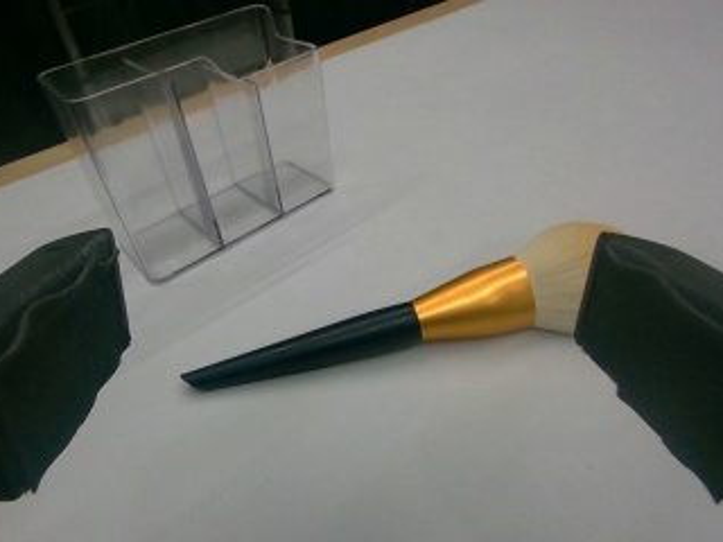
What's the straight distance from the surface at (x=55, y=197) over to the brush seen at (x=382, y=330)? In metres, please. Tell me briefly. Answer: I get 0.276 metres.
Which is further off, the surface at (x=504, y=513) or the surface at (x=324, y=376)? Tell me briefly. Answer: That would be the surface at (x=324, y=376).
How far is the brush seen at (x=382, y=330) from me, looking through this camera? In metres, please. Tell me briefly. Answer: The camera is 0.197 metres from the brush seen at (x=382, y=330).
